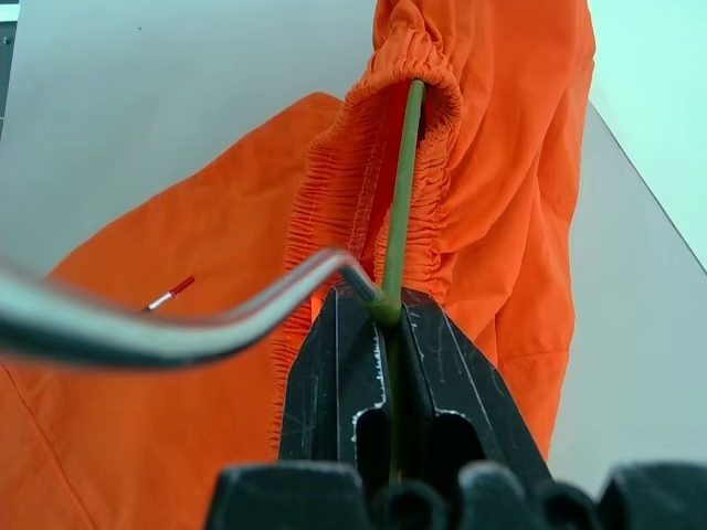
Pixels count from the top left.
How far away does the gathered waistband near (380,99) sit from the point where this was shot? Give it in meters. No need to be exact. Somewhere near 0.12 meters.
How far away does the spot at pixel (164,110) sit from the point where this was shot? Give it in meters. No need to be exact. Somewhere near 0.29 meters.
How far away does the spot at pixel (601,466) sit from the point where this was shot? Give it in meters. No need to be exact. Somewhere near 0.19 meters.
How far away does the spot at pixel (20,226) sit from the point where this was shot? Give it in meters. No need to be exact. Somewhere near 0.24 meters.
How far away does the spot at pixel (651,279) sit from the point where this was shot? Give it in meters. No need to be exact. Somewhere near 0.24 meters.
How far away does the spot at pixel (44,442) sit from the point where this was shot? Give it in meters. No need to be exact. Somewhere near 0.19 meters.
